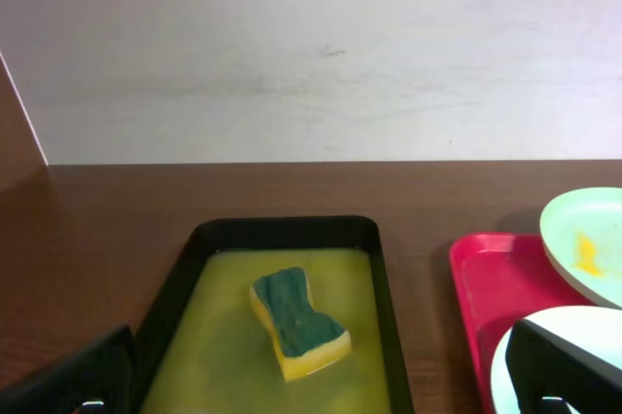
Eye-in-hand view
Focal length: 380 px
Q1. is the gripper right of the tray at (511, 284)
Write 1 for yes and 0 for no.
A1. 0

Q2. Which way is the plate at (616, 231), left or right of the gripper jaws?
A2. Right.

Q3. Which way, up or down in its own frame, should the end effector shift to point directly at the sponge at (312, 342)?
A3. Down.

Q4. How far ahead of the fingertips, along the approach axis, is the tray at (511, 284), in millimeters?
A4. Approximately 215 mm.

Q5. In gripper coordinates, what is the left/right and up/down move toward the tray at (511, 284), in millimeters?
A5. Right 175 mm; down 145 mm.

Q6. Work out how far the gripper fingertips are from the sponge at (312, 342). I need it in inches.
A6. Approximately 7.3 in.

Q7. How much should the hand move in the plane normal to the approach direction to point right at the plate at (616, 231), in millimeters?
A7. Right 306 mm; down 120 mm.

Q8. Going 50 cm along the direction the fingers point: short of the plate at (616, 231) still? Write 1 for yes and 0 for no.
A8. 0

